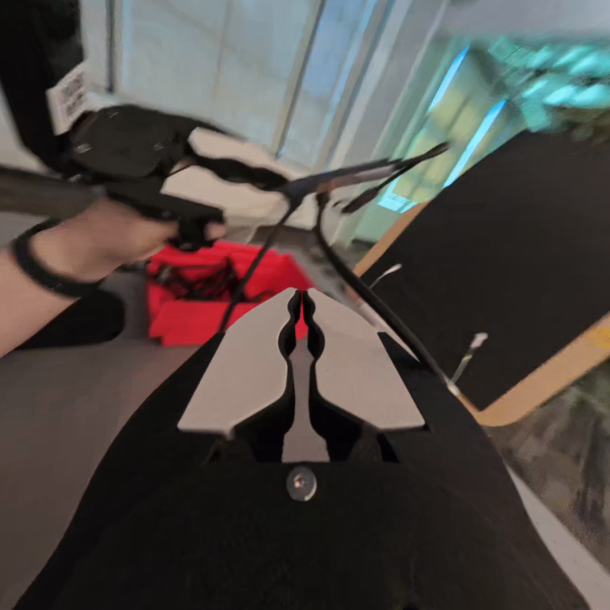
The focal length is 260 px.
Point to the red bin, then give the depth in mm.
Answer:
[198, 316], 378 mm

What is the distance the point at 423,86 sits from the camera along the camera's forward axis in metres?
2.913

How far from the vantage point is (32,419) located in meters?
0.272

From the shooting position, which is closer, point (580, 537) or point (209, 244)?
point (209, 244)

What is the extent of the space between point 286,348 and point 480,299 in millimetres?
394

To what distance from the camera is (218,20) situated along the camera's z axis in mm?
2066

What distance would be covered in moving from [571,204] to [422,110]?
4.330 metres

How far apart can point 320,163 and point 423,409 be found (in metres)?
3.750

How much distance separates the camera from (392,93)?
9.285ft

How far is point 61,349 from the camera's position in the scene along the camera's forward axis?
34.1cm

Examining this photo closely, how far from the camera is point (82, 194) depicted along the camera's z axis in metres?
2.243

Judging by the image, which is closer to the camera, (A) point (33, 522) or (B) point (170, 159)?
(B) point (170, 159)

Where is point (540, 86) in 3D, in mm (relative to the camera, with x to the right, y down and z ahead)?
(2885, -2683, 3138)

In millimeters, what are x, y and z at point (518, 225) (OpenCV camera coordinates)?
(325, -121, 391)

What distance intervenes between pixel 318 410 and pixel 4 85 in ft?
0.710

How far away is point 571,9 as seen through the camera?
6.108 feet

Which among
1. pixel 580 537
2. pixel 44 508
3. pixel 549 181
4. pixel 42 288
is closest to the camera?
pixel 42 288

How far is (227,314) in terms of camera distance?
28.9 centimetres
